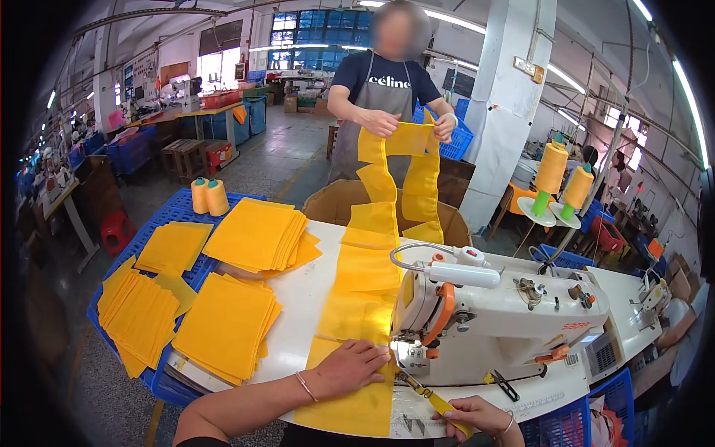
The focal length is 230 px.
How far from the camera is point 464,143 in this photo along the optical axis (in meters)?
1.302

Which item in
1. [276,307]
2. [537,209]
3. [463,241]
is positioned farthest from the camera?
[463,241]

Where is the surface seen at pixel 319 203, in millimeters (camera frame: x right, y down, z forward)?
(-206, -95, 1002)

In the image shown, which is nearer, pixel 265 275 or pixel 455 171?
pixel 265 275

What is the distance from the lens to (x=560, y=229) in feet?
5.385

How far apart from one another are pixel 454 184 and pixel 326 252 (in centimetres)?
122.1

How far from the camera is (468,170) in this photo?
1.414 m

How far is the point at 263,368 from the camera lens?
1.069 ft

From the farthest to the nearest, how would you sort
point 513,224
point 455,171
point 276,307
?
point 513,224
point 455,171
point 276,307

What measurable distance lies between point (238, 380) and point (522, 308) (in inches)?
18.51

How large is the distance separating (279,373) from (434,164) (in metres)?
0.782

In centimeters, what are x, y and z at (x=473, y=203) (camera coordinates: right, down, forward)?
(93.2, -18.7, 183.8)

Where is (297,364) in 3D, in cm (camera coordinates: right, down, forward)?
(-12.5, 25.5, 35.0)

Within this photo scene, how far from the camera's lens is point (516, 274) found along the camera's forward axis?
1.006 ft

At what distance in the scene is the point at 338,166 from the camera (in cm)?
102.8

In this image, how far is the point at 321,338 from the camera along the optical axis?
15.80 inches

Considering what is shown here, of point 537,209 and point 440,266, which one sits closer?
point 440,266

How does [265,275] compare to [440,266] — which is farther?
[265,275]

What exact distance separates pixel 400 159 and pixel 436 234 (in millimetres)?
440

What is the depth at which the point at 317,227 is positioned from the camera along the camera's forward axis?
0.672 metres

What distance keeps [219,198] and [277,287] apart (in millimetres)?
332

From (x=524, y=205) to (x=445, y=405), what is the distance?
500mm

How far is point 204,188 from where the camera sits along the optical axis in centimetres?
54.6
